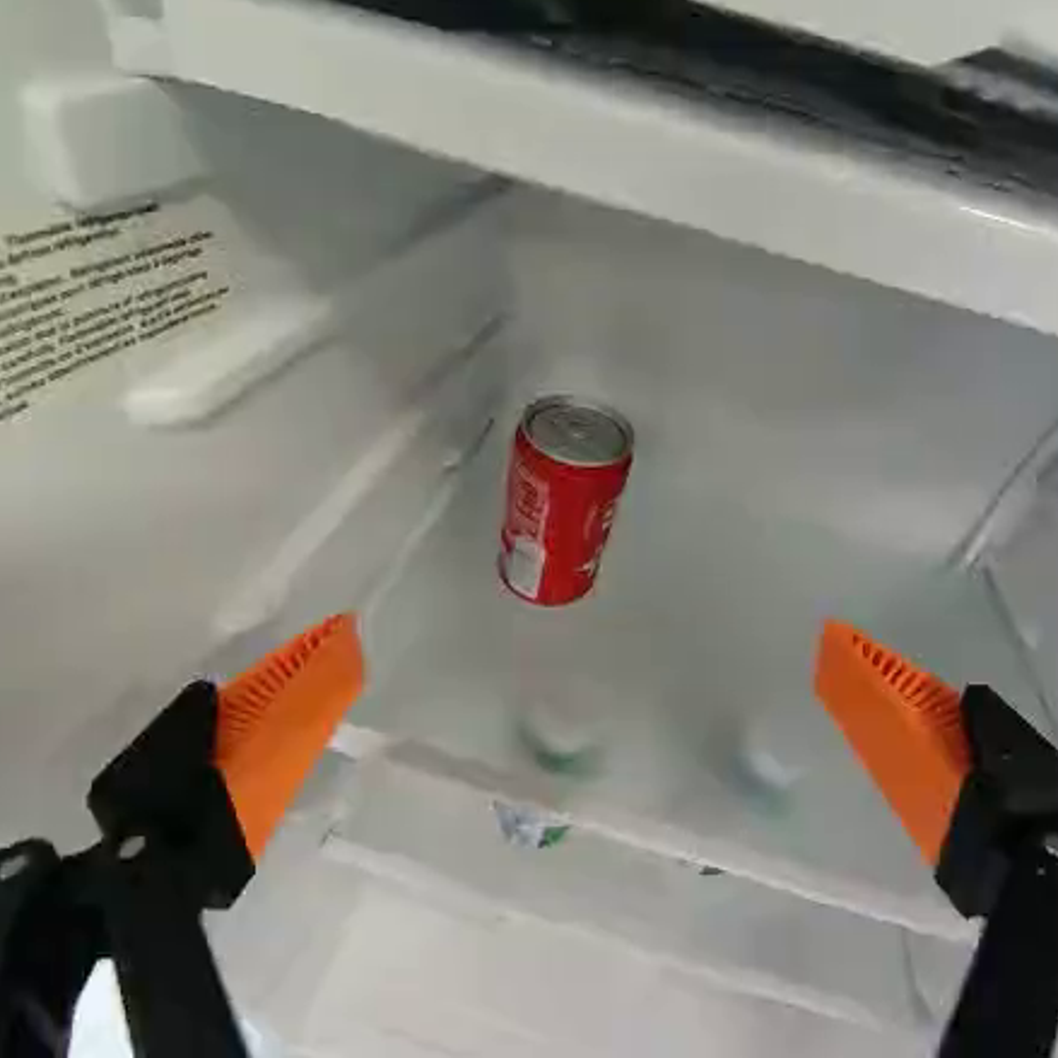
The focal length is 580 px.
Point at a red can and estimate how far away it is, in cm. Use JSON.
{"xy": [567, 507], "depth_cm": 27.0}
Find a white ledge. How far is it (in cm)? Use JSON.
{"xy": [767, 177], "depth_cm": 8.9}
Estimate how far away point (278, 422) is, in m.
0.185
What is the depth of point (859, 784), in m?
0.312
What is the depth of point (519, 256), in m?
0.365
